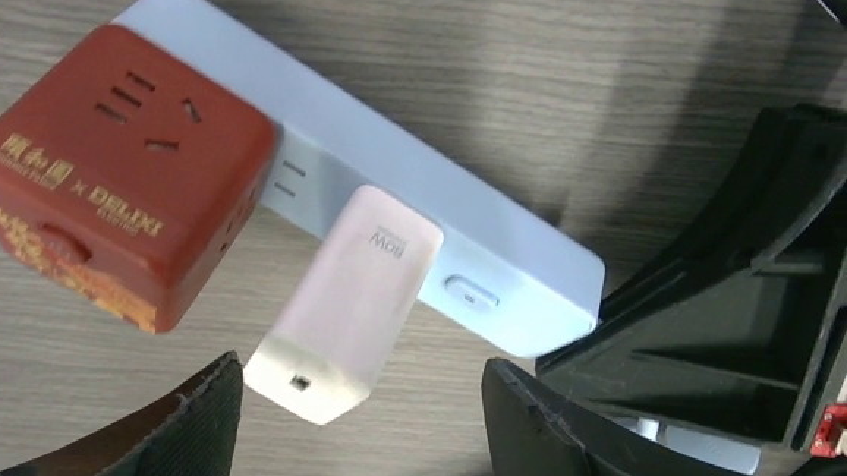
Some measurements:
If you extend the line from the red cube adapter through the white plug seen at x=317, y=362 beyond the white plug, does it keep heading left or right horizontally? right
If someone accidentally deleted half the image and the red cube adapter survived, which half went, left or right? right
